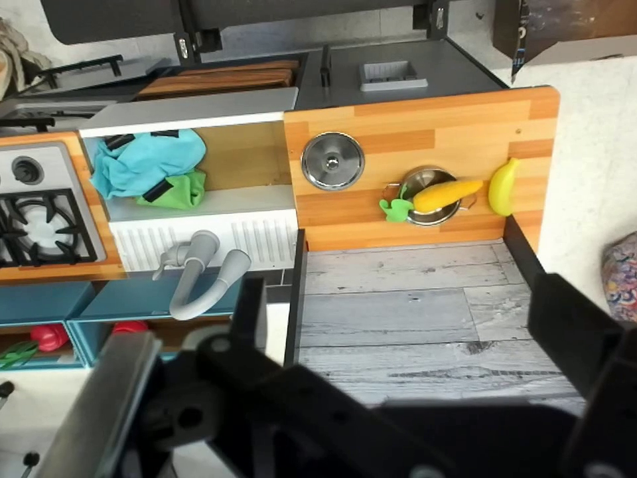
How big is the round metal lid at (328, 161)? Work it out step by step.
True size ~ 9.7 cm
Endpoints: (301, 161), (363, 161)
Apparent size = 363 - 301 = 62 px
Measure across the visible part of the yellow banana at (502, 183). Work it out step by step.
True size ~ 7.8 cm
Endpoints: (498, 214), (505, 164)
Apparent size = sqrt((505 - 498)**2 + (214 - 164)**2) = 50 px
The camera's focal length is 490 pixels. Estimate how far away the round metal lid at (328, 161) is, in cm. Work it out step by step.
Distance = focal length * true size / apparent size = 490 * 9.7 / 62 = 76.7 cm
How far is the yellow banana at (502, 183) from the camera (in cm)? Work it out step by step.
Distance = focal length * true size / apparent size = 490 * 7.8 / 50 = 76.4 cm
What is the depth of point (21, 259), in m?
0.92
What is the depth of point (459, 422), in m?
0.09
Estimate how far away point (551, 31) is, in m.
1.06
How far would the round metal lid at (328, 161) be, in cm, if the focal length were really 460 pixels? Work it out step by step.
Distance = focal length * true size / apparent size = 460 * 9.7 / 62 = 72.0 cm
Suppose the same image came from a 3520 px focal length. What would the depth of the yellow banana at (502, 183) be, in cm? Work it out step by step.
Distance = focal length * true size / apparent size = 3520 * 7.8 / 50 = 549.1 cm
